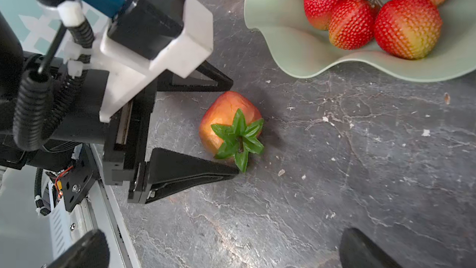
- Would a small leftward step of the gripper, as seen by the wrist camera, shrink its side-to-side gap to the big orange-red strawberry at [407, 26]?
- No.
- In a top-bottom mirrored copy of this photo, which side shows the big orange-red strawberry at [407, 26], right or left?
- Right.
